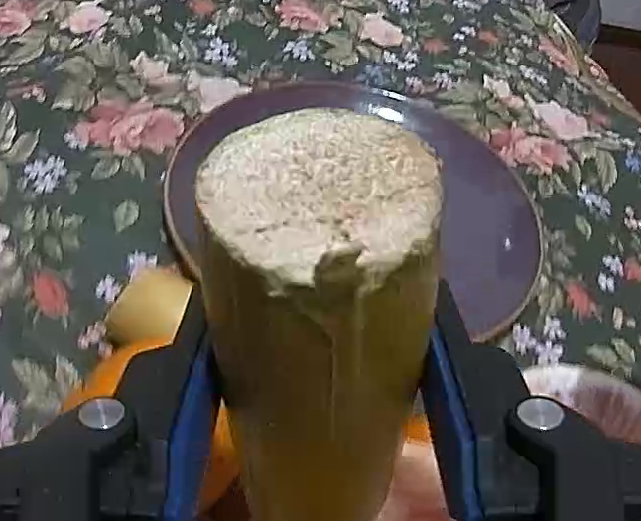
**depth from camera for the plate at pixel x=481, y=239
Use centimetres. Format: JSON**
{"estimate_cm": 31.4}

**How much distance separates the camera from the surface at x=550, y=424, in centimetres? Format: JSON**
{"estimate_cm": 7.7}

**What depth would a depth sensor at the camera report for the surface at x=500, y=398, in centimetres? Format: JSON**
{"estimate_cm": 8.6}

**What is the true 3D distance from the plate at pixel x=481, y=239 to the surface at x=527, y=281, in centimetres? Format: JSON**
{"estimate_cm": 3.7}

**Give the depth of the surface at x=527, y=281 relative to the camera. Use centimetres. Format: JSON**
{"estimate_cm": 28.9}

